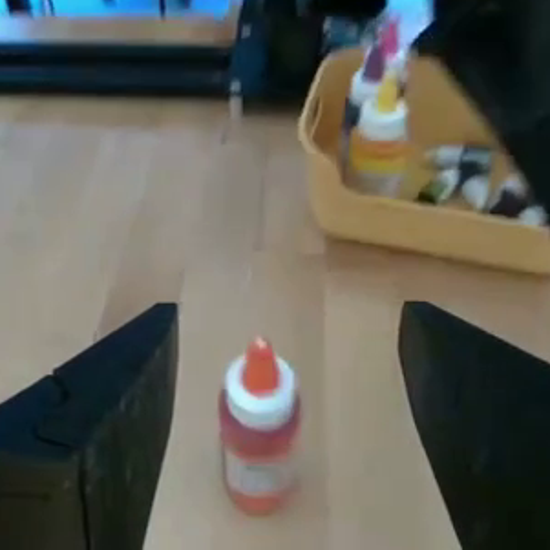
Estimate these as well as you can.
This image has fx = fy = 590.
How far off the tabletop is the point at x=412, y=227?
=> 3.5 cm
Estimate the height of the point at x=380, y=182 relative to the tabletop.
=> 5.1 cm
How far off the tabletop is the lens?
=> 30.2 cm
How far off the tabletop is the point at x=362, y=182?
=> 5.0 cm
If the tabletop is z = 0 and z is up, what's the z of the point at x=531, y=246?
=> 3.7 cm
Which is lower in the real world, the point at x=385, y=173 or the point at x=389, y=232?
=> The point at x=389, y=232
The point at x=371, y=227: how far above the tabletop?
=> 2.9 cm
